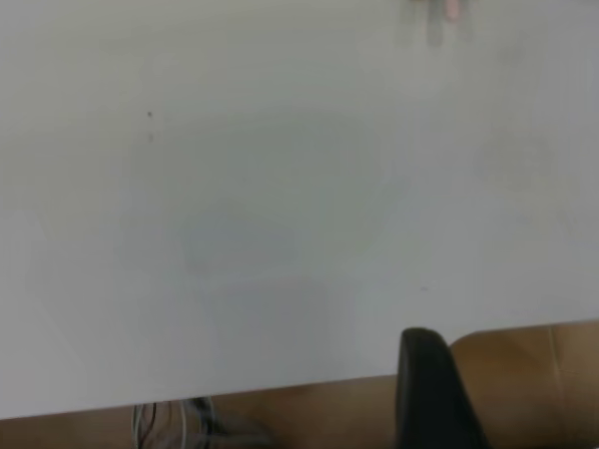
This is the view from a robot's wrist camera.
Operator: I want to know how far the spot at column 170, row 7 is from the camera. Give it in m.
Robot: 0.546 meters
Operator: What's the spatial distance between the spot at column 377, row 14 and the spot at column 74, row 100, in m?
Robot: 0.269 meters
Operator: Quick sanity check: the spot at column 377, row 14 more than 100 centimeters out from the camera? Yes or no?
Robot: No
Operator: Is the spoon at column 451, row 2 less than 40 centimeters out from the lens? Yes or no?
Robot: No
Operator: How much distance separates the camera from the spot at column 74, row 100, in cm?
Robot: 52.3 centimeters
